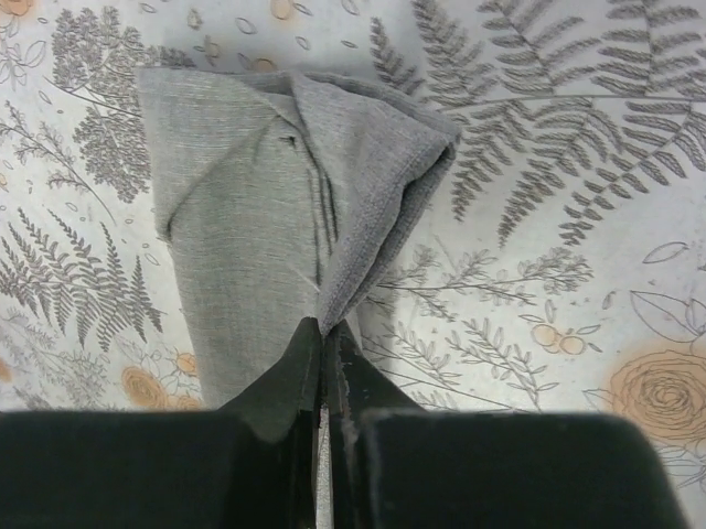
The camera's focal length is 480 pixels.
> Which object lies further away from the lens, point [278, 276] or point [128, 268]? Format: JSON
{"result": "point [128, 268]"}
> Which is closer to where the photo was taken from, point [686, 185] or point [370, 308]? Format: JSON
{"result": "point [686, 185]"}
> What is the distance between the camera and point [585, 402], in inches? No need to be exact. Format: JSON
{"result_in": 8}
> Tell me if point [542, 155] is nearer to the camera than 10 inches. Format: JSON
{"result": true}
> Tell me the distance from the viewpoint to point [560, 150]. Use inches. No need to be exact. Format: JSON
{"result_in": 6}
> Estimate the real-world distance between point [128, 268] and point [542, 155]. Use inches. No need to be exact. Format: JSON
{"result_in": 9}
